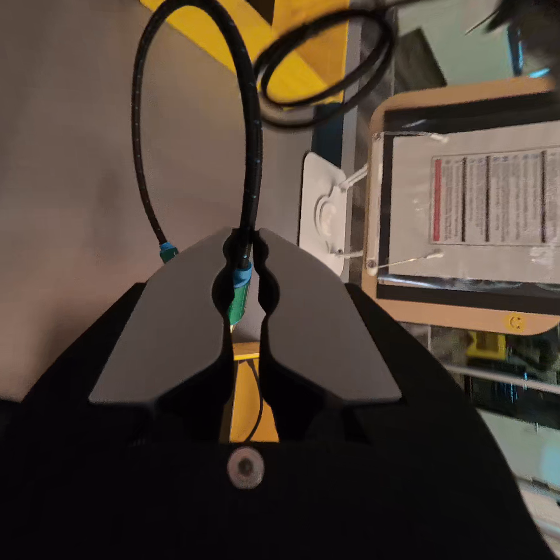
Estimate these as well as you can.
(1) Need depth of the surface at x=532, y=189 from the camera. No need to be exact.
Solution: 42 centimeters
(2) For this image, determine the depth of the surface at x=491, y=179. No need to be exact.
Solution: 44 centimeters
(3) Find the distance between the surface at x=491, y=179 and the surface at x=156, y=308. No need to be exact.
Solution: 49 centimeters
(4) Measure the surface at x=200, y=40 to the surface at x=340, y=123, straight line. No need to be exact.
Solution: 38 centimeters
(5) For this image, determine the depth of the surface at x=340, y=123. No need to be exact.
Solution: 66 centimeters
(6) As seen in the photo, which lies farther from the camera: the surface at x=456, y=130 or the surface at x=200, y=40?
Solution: The surface at x=456, y=130
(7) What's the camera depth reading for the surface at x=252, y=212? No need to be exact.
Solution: 13 centimeters
